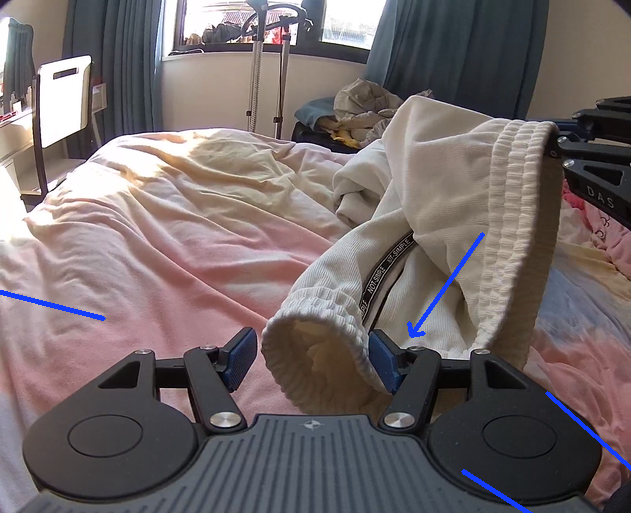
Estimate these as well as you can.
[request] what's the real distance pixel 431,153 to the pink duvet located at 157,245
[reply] ~27.0 cm.
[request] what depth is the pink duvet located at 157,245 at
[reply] ~28.1 cm.
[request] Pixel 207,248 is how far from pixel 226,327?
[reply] ~10.0 cm.
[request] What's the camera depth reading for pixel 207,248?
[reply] ~28.9 cm.
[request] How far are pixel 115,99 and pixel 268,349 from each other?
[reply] ~185.7 cm.
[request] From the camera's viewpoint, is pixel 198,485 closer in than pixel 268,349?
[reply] Yep.
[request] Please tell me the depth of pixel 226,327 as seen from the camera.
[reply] ~22.5 cm.
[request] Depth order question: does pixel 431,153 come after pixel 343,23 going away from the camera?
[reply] Nope.
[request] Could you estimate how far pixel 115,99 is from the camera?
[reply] ~123.4 cm.
